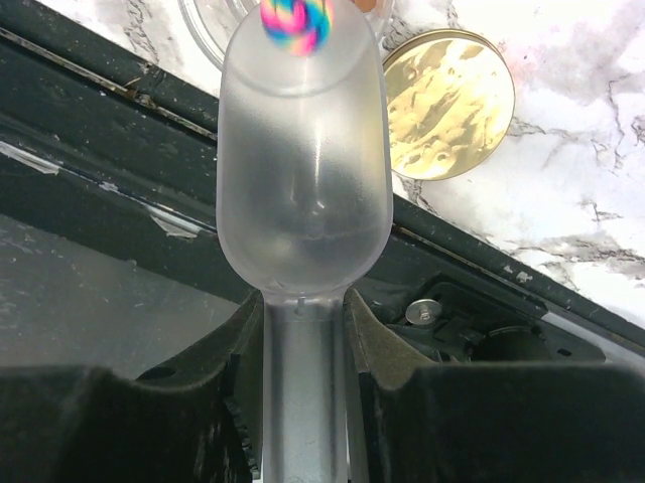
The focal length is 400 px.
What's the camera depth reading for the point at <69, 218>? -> about 28.1 cm
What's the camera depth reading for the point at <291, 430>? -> about 11.7 cm
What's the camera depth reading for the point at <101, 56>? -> about 21.9 cm
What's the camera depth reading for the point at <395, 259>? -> about 30.3 cm
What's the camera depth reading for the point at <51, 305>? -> about 33.8 cm
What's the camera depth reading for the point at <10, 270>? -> about 31.3 cm
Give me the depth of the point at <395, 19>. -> about 20.3 cm
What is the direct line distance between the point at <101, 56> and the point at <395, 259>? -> about 23.0 cm
